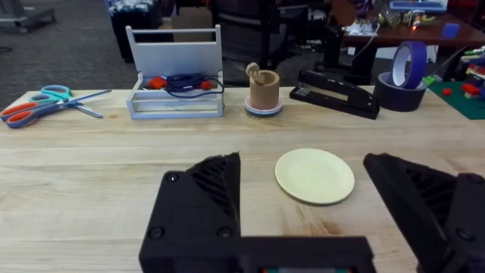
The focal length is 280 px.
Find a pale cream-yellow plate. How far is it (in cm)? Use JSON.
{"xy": [314, 174], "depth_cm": 41.7}
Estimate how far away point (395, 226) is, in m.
0.345
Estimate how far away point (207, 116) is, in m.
0.555
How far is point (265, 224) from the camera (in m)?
0.350
